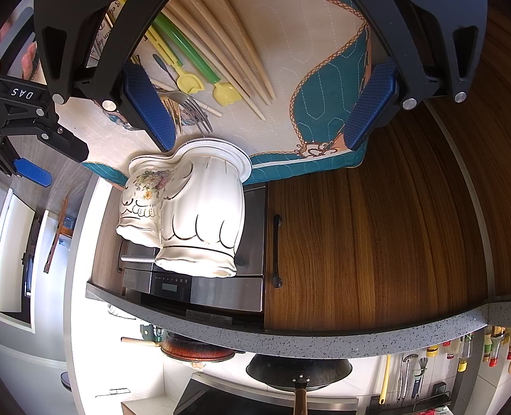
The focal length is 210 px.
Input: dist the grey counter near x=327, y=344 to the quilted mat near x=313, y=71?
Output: Somewhere around 14.8 inches.
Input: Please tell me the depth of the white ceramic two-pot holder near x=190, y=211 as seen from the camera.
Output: Its depth is about 7.2 inches.
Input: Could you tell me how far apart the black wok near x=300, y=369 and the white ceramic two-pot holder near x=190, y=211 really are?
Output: 21.4 inches
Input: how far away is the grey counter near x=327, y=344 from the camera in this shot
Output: 11.0 inches.
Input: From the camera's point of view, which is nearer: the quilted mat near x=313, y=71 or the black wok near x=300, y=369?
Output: The quilted mat.
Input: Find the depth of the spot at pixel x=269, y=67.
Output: Depth: 6.0 inches.
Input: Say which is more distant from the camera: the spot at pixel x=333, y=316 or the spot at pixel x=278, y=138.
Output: I'd go with the spot at pixel x=333, y=316.
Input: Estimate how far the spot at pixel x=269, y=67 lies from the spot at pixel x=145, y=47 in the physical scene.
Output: Around 4.5 inches.
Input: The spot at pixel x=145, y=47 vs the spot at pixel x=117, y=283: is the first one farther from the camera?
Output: no
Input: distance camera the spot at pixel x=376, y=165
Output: 15.1 inches, roughly.
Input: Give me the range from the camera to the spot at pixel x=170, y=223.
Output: Depth: 7.3 inches.
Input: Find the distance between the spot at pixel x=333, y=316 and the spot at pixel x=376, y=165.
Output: 12.4 inches
